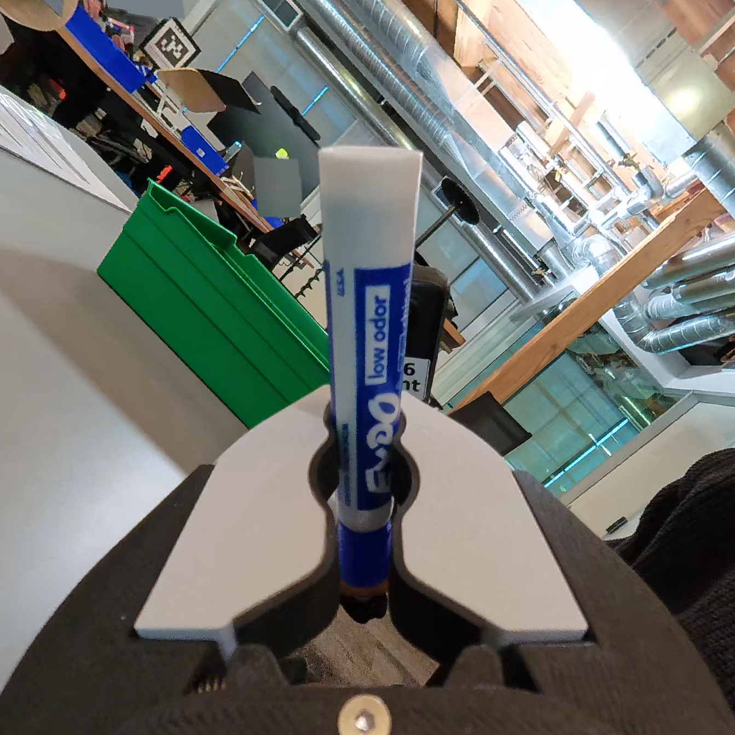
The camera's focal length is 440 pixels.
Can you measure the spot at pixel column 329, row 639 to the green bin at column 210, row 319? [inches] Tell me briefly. Best guess: 11.8 inches.
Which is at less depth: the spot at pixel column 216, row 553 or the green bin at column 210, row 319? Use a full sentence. The spot at pixel column 216, row 553 is closer to the camera.
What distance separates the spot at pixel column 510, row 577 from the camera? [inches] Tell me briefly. Around 2.6 inches.
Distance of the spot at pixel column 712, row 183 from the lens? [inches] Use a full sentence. The camera is 97.7 inches from the spot at pixel column 712, row 183.
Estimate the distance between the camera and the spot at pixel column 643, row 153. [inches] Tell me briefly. I'd say 117.0 inches.
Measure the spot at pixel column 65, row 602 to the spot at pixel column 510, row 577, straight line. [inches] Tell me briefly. Approximately 2.7 inches.
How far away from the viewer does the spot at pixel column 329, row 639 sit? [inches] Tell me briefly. 11.9 inches, roughly.
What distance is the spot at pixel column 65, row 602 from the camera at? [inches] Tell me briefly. Approximately 2.5 inches.
